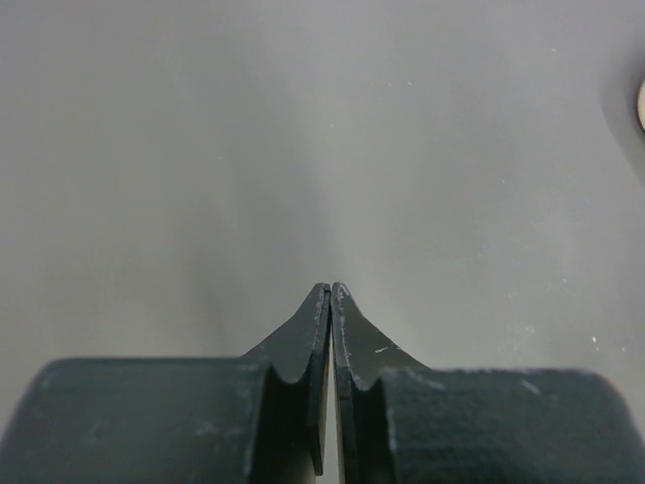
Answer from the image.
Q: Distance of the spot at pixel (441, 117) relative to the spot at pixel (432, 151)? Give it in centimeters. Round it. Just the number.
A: 3
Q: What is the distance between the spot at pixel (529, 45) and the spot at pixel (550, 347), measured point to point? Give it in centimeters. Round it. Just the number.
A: 22
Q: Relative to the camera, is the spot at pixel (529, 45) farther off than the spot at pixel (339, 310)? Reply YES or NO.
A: YES
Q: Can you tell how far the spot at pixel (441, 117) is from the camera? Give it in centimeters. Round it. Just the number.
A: 29
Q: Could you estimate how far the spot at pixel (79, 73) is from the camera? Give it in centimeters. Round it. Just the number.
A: 29
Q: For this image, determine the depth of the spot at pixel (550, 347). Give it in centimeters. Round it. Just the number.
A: 27
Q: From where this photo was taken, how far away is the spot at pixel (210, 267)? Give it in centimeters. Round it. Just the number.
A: 28
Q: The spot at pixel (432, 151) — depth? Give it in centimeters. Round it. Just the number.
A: 28
